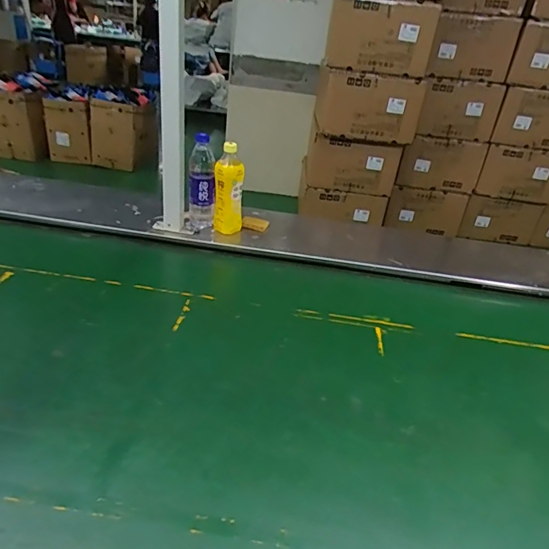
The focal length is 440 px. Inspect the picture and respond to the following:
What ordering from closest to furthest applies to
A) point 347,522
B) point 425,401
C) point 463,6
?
point 347,522, point 425,401, point 463,6

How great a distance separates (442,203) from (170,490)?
103.56 inches

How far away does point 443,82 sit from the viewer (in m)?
2.422

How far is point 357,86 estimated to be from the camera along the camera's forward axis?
216.5 cm

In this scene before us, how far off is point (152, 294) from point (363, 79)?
1.756m

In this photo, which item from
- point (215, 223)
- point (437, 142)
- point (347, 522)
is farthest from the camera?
point (437, 142)

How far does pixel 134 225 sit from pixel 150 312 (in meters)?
0.337

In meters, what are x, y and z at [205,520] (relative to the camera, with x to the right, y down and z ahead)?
(-0.079, 0.281, 0.500)

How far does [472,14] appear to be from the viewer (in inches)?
89.23

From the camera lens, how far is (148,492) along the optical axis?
0.521 meters

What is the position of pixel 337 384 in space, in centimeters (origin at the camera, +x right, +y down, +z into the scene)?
(10.2, 17.9, 71.2)

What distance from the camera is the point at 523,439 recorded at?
65.6 cm

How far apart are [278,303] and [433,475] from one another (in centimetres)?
42.9

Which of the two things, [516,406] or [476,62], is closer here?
[516,406]

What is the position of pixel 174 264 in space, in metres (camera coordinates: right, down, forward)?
(-0.245, -0.025, 1.073)

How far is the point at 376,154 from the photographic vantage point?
2.390 meters

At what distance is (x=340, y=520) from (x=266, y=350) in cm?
32.0

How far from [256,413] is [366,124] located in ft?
6.464

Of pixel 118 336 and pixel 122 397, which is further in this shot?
pixel 118 336

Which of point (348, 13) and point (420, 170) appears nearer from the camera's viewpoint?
point (348, 13)

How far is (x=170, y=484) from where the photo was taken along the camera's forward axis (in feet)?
1.746

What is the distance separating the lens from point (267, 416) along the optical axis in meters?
0.646

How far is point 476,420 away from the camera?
2.219ft
